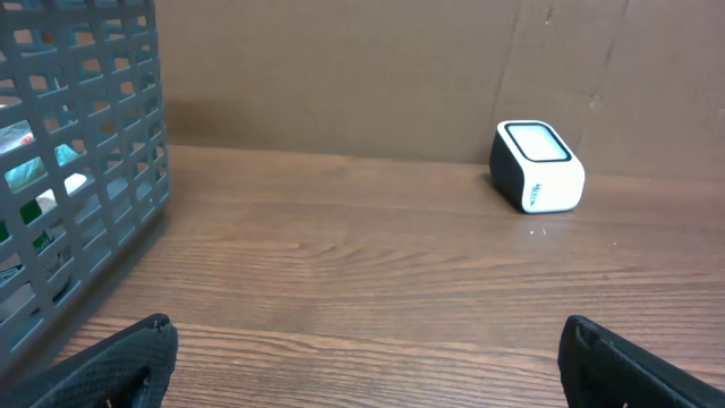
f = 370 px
Operator: Determine the displacement, expressed in the gripper frame, that brings the fingertips to the basket seen at (x=82, y=111). Answer in centimeters. Round it. Tell me briefly.
Robot: 20cm left, 2cm up and 19cm forward in the gripper frame.
